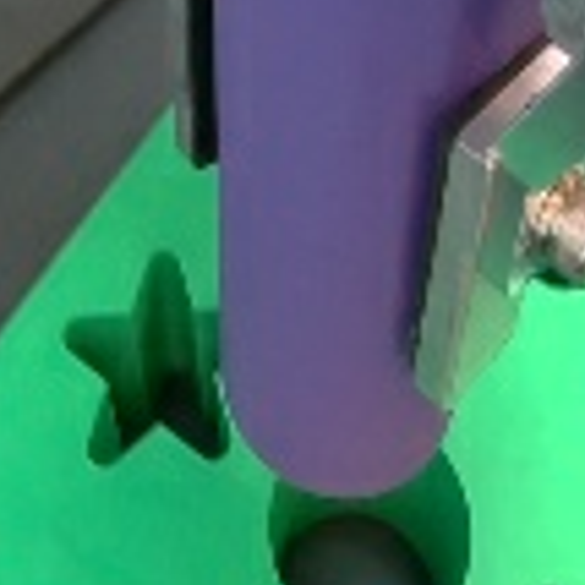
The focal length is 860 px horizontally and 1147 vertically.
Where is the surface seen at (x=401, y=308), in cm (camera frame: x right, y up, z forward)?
(1.8, -0.2, 14.4)

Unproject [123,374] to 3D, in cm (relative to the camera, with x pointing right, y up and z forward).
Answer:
(-5.2, -1.9, 26.4)

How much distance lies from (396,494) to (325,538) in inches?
1.03

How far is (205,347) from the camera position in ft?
0.843

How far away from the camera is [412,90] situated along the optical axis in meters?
0.120

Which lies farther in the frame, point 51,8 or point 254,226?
point 51,8

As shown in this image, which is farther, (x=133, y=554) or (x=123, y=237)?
(x=123, y=237)

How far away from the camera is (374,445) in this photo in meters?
0.164

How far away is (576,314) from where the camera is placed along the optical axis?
0.253m

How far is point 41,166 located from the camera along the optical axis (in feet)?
1.116

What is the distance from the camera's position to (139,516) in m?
0.220

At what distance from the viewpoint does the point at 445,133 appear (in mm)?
126

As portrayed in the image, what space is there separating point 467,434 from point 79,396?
0.107m

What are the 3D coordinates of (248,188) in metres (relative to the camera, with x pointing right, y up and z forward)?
(-0.007, 0.012, 0.139)

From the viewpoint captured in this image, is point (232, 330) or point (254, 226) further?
point (232, 330)

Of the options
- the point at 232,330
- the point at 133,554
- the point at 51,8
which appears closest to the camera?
the point at 232,330

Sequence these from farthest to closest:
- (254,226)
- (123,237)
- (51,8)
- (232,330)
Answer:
(51,8) → (123,237) → (232,330) → (254,226)

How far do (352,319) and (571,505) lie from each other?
0.110 meters

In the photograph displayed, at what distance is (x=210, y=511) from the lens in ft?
0.724

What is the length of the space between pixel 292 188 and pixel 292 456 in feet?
0.165

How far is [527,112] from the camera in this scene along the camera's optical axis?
11.8 centimetres

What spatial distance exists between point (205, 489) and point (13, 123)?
17.9 centimetres

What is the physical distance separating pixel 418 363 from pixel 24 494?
0.404 feet
